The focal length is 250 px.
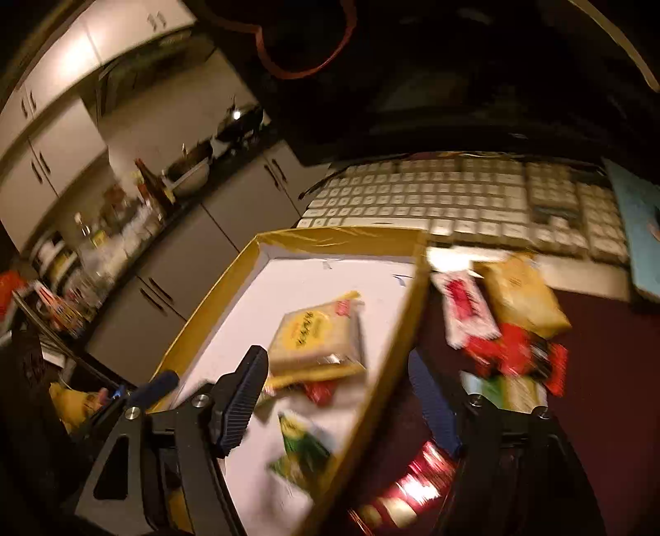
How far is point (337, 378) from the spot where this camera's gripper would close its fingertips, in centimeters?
7.0

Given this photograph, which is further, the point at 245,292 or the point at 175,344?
the point at 245,292

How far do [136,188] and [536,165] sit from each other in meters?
1.53

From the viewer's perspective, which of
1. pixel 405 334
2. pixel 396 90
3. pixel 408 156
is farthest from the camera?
pixel 408 156

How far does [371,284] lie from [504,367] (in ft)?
0.47

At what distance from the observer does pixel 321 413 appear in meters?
0.17

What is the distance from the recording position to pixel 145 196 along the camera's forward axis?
81.0 centimetres

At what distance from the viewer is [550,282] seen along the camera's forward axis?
15.7 cm

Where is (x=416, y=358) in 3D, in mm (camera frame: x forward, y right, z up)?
(103, 35, -33)

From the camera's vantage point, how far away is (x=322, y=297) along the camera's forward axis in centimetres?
25.5

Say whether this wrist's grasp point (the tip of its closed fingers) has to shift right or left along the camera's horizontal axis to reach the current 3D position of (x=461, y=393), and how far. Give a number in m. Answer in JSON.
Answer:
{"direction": "right", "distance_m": 0.043}

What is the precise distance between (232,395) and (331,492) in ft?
0.30

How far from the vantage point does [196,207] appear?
0.85m

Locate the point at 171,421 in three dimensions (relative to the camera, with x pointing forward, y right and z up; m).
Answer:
(0.063, -0.055, -0.047)

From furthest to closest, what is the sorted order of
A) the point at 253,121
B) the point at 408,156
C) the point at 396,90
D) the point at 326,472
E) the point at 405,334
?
1. the point at 253,121
2. the point at 408,156
3. the point at 396,90
4. the point at 405,334
5. the point at 326,472

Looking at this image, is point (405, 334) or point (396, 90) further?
point (396, 90)

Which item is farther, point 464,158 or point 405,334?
point 464,158

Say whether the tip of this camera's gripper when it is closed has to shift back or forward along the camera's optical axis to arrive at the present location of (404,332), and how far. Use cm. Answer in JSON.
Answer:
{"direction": "forward", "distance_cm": 3.5}

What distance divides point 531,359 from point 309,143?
40.3 centimetres

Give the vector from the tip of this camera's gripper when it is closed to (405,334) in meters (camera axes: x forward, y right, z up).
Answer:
(0.039, 0.047, 0.001)

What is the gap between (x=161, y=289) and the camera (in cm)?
79.6

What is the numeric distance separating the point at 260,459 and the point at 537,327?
0.23m

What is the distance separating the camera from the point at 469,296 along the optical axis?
0.594 feet

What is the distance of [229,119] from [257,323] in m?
1.33

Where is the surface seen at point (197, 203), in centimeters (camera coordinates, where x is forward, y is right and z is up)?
(85.5, -54.1, 31.0)

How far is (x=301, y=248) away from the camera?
0.987 feet

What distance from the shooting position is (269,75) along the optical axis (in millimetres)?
264
